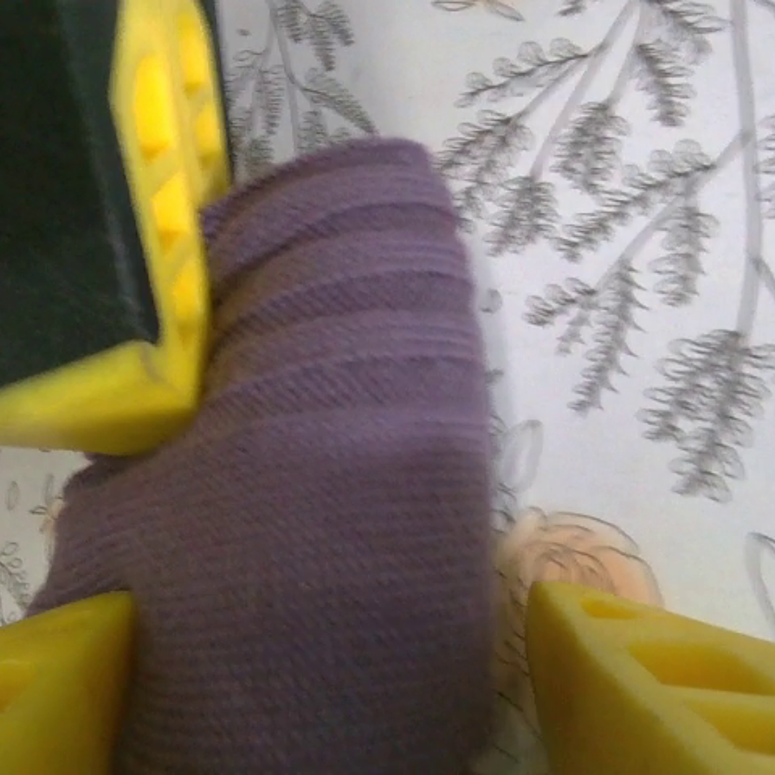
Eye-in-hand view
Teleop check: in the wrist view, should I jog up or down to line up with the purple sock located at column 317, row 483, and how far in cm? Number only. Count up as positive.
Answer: 2.7
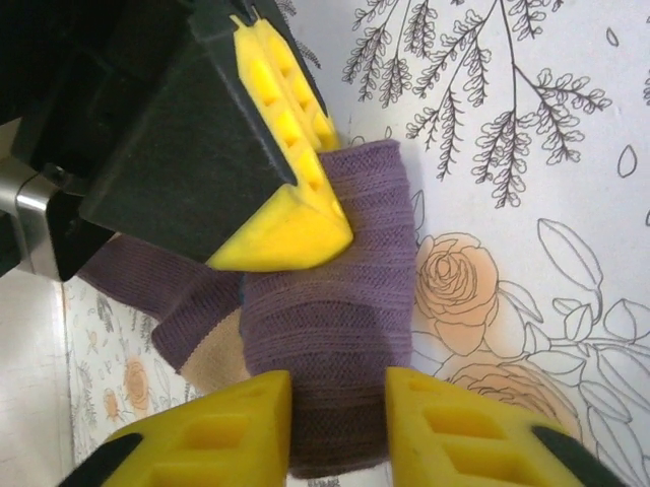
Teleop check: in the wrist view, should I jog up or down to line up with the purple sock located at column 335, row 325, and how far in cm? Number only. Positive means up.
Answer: 1.3
